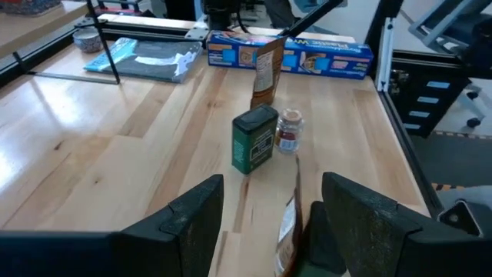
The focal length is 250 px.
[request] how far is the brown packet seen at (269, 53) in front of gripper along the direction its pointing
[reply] 12.3 in
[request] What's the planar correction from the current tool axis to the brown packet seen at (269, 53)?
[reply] right: 0.9 in, then up: 2.0 in
